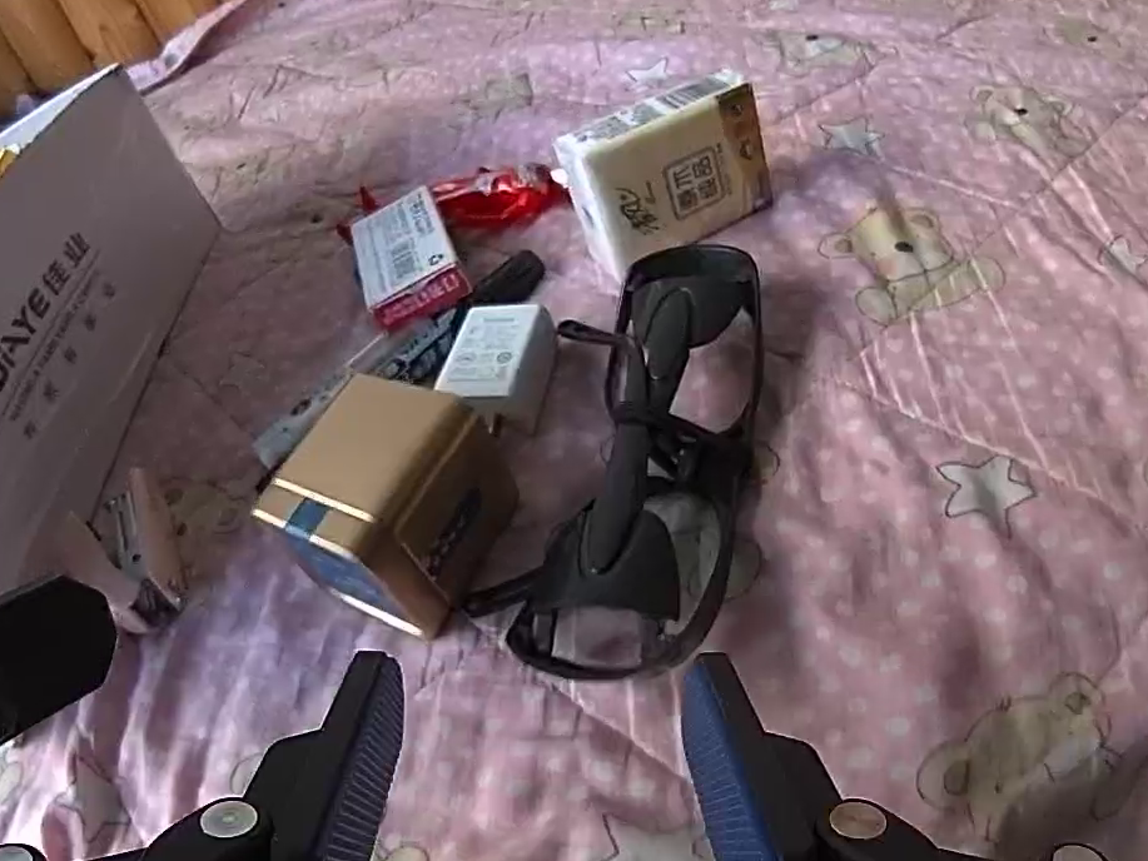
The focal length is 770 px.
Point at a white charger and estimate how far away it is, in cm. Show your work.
Pixel: (505, 351)
Edge pixels: (456, 337), (550, 374)
Span in the image = sqrt((550 - 456)**2 + (374 - 337)**2) = 101 px
Real span ~ 3.4 cm
Distance = focal length * real span / span in the image = 770 * 3.4 / 101 = 25.9 cm
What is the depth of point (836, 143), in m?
0.292
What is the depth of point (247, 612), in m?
0.234
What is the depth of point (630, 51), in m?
0.389
